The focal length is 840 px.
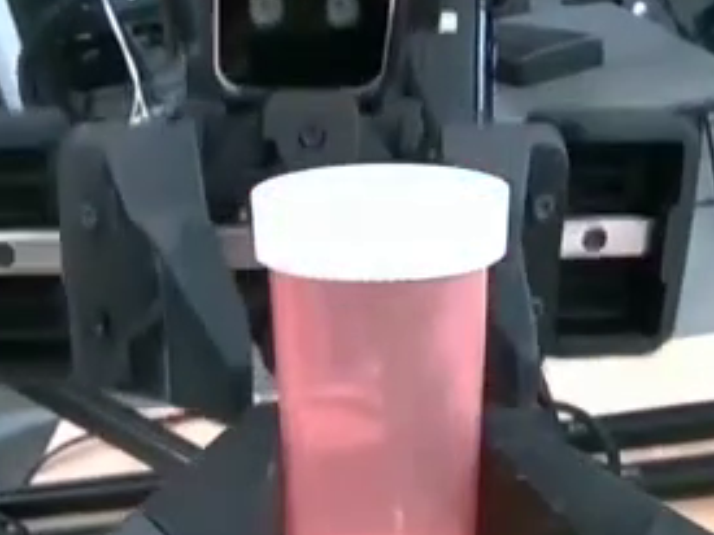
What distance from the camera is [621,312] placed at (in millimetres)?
197

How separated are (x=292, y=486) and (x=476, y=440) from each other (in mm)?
21

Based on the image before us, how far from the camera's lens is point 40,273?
188 mm

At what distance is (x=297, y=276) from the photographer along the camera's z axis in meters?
0.087

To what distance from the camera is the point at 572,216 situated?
0.663 feet

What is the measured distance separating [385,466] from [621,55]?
96.8cm

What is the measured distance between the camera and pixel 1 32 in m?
3.104

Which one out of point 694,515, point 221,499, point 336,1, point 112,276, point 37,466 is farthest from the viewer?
point 37,466

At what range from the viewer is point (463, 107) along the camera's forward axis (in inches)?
7.91

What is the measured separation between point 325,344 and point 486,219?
21mm

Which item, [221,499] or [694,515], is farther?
[694,515]

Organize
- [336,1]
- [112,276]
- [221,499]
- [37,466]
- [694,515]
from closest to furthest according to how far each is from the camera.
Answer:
[221,499] → [112,276] → [336,1] → [694,515] → [37,466]

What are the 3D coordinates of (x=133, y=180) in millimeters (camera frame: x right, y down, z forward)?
(-43, -17, 161)

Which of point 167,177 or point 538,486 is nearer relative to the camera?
point 538,486

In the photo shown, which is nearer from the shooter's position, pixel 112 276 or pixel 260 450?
pixel 260 450

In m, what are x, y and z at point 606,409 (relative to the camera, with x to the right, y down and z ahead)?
(0.184, 0.105, 0.632)

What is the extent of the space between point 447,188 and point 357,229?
0.011 metres

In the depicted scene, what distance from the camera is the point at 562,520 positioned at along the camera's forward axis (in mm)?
73

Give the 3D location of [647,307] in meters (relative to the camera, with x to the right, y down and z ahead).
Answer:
(0.064, 0.009, 0.189)

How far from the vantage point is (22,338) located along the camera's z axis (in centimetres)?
19.1

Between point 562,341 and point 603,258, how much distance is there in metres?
0.021

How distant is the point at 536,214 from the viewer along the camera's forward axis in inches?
7.61

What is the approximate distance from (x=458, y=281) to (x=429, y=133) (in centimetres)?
11.3
